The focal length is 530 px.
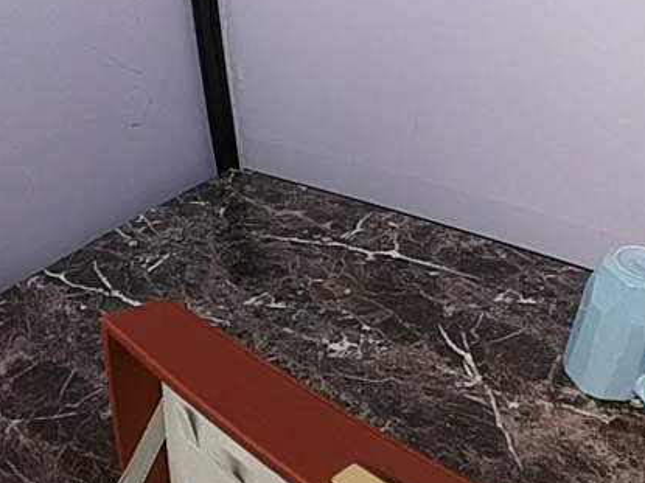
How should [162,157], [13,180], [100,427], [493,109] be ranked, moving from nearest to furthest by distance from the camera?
1. [100,427]
2. [493,109]
3. [13,180]
4. [162,157]

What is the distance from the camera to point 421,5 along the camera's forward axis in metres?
0.56

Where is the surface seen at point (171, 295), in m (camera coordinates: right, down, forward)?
(-0.162, 0.058, 0.556)

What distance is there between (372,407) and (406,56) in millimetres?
411

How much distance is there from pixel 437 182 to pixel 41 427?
0.52 meters

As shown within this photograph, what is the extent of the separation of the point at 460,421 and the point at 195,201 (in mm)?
513

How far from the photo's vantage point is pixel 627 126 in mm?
476

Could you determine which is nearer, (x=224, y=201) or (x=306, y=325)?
(x=306, y=325)

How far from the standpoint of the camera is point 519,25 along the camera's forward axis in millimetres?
504

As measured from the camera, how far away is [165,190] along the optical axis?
82.3cm

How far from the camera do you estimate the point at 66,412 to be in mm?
411

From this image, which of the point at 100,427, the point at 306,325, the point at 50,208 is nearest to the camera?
the point at 100,427

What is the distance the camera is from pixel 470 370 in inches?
16.97

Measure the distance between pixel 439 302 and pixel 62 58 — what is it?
559 millimetres

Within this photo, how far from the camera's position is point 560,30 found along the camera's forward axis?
1.571 feet

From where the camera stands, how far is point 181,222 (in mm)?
700

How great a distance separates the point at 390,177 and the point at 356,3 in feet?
0.76

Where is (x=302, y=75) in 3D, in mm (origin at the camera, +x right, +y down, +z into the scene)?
(-29, -232, 721)

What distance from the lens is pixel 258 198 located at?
74.9 centimetres

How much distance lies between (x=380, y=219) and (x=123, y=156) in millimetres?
385

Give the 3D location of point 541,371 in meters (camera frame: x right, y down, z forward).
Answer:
(0.187, 0.111, 0.418)

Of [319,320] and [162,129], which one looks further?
[162,129]

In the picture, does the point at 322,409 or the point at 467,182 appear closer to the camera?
the point at 322,409
